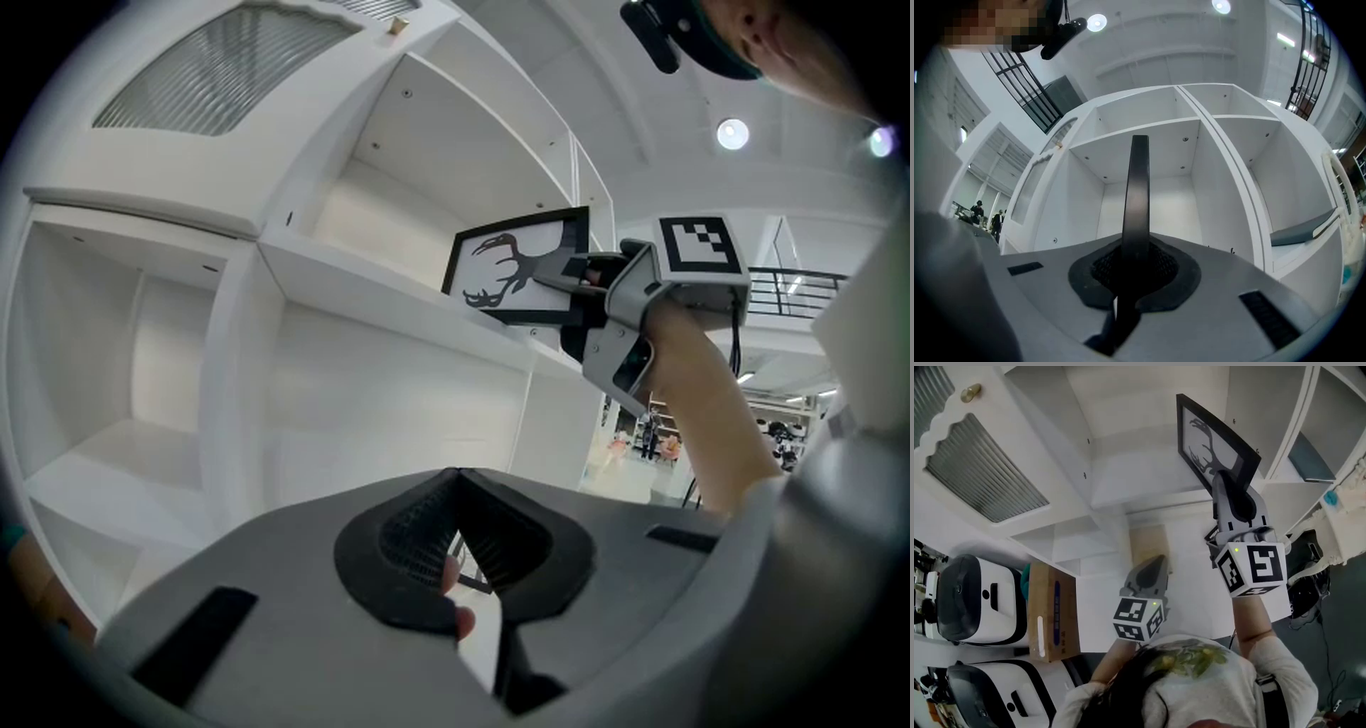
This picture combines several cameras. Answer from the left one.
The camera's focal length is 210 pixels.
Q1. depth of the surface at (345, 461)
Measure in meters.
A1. 0.370 meters

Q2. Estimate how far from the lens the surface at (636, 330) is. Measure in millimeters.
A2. 123 millimeters

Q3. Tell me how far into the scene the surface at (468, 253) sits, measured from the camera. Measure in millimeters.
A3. 304 millimeters

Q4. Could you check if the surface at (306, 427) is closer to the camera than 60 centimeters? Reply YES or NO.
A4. YES

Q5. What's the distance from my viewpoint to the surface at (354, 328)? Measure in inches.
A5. 14.4 inches

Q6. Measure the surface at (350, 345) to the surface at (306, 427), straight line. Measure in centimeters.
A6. 16.9 centimeters

